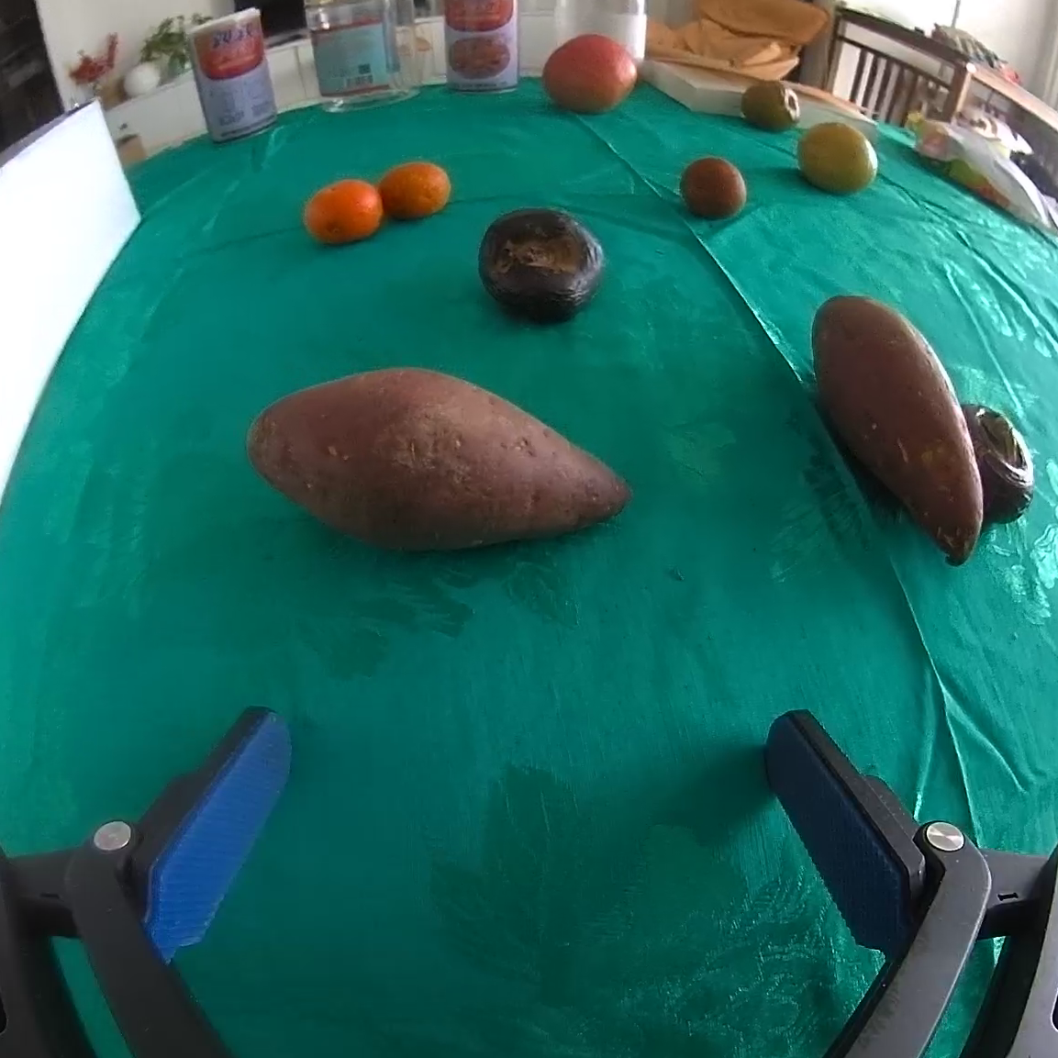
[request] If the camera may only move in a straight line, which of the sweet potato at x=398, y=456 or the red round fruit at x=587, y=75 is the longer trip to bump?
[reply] the red round fruit
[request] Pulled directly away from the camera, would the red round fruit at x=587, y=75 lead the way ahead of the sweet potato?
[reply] yes
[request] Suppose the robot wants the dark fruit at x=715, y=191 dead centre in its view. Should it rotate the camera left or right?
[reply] right
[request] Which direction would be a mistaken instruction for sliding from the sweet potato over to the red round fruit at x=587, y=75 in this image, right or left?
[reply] left
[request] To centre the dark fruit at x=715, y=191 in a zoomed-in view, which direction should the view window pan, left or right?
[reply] right
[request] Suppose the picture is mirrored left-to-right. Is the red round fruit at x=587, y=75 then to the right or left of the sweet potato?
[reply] left
